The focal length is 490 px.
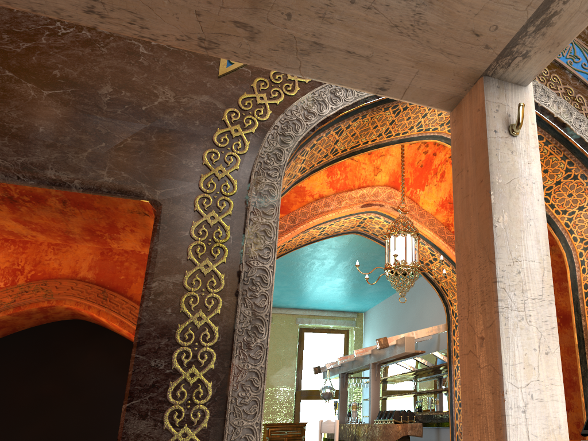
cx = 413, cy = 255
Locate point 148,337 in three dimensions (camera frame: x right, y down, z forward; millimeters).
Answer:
(-1582, 494, 2952)

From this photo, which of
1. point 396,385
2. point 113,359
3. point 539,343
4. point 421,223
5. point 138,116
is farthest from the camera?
point 396,385

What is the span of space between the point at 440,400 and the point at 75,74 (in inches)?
321

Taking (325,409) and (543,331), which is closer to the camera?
(543,331)

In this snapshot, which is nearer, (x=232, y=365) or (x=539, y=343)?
(x=539, y=343)

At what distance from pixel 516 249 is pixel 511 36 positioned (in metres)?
0.67

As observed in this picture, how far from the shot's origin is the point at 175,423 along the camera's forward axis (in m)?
2.86

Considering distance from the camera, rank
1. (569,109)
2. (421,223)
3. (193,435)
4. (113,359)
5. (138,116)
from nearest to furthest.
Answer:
(193,435)
(138,116)
(569,109)
(113,359)
(421,223)

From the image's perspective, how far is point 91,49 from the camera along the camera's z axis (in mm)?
3324

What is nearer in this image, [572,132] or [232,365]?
[232,365]

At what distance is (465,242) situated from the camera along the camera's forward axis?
1.68 meters

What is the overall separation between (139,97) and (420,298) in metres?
8.51

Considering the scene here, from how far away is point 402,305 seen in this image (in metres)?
12.3

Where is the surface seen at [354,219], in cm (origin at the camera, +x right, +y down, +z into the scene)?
(-92, -57, 773)

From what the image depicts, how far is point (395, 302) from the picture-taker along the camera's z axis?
12762 millimetres

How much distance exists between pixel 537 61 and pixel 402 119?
3.32 metres

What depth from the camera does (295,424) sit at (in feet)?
42.3

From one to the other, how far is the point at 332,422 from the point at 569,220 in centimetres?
513

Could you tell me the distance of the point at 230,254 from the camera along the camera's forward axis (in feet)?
10.8

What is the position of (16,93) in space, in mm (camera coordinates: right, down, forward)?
(-2490, -1015, 3061)

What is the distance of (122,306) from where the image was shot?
18.8ft

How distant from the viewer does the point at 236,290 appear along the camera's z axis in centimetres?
323

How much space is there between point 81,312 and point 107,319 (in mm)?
351
